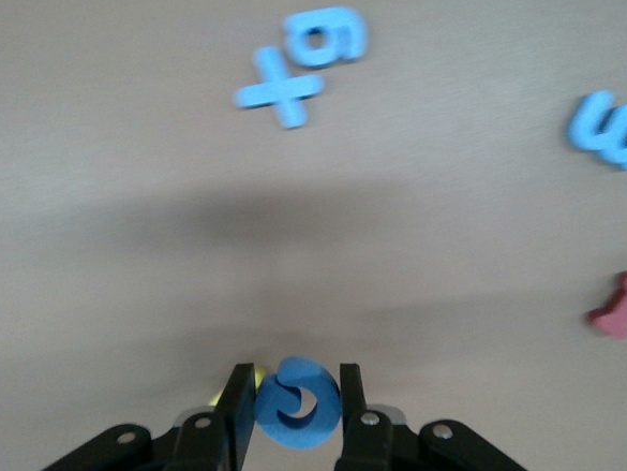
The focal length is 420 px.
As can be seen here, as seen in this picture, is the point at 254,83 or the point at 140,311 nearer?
the point at 254,83

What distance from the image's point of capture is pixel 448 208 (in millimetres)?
201

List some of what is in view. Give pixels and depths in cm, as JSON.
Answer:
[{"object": "pink letter", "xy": [624, 306], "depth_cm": 19.4}, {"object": "blue letter", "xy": [297, 405], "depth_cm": 15.3}]

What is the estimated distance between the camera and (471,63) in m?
0.189

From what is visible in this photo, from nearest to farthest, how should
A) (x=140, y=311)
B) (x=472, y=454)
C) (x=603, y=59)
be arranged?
(x=472, y=454)
(x=603, y=59)
(x=140, y=311)

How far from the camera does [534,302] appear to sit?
8.08 inches

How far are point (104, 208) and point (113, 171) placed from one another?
20mm

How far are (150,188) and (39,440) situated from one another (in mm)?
166

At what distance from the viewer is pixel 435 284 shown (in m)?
0.208

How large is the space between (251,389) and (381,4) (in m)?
0.175

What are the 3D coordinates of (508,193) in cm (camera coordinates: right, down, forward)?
(9.5, -2.0, 19.8)

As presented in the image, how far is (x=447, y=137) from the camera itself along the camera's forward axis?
7.72 inches

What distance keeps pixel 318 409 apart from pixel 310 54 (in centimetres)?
15.1

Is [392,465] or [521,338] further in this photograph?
[521,338]

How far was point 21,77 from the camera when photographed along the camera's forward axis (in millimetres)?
208

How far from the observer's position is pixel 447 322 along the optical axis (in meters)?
0.211

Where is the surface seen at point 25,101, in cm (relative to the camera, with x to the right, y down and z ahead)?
(-14.5, -6.7, 21.0)

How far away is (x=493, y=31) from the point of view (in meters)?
0.186
